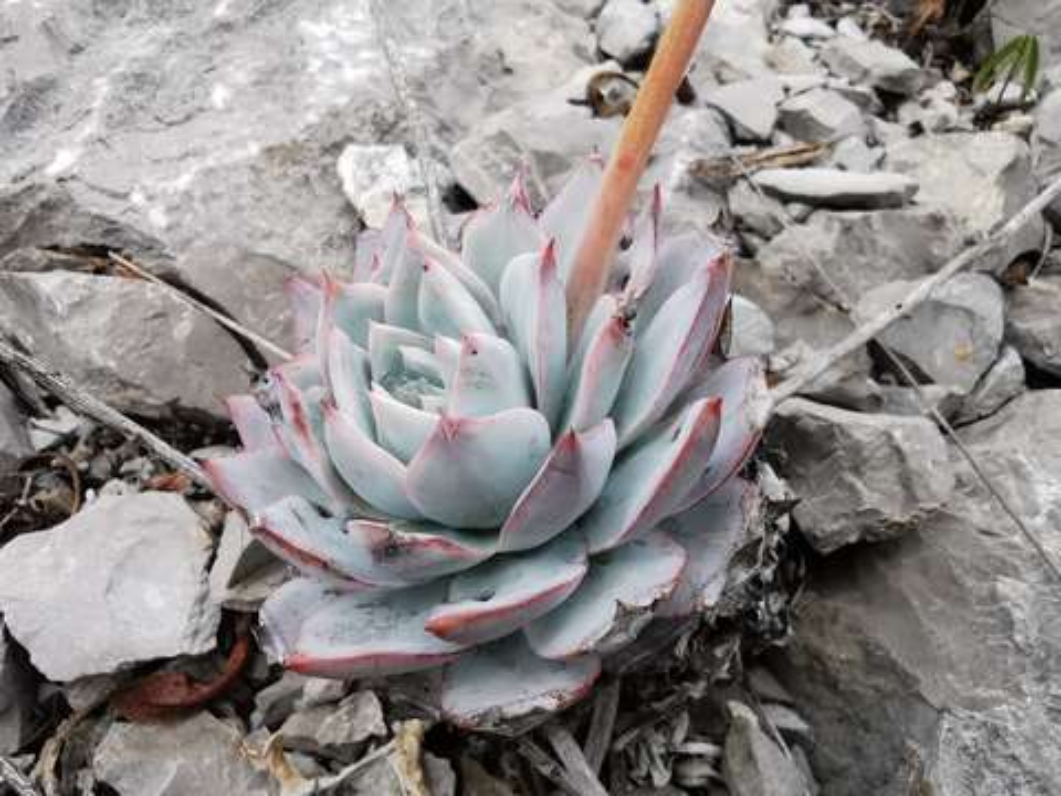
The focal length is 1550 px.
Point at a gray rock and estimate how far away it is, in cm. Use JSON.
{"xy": [860, 250], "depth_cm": 46.1}
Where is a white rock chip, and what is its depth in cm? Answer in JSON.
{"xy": [858, 472], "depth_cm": 38.4}
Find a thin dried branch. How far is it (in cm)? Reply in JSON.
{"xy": [202, 308], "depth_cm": 43.6}
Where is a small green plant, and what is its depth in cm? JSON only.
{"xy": [1011, 67], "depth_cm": 52.8}
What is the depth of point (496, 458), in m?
0.322
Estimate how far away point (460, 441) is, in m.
0.316
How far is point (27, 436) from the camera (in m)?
0.430
